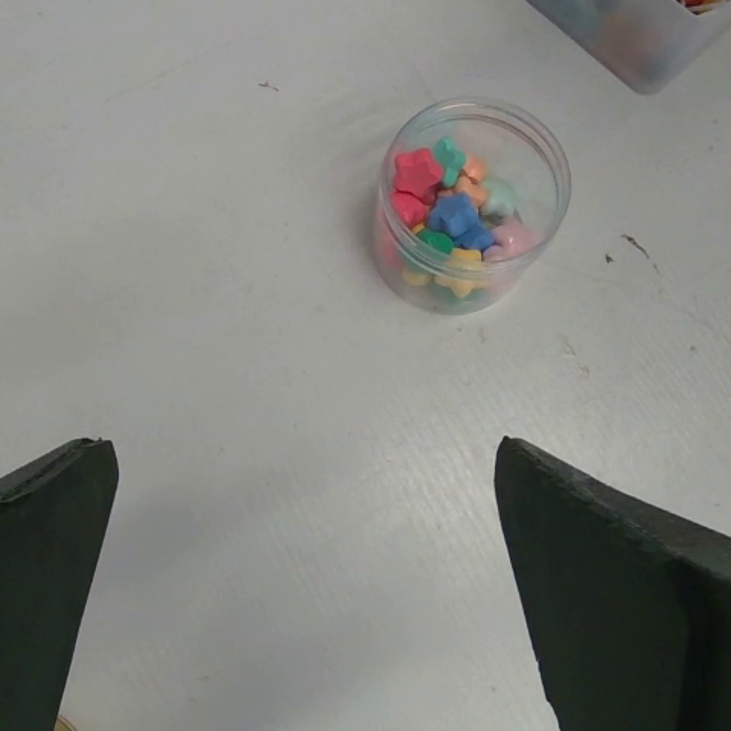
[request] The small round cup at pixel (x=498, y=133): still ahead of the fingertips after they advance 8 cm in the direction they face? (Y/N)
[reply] Y
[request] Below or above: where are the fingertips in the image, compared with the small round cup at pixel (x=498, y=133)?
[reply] below
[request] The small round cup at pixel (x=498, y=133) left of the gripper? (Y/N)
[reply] N
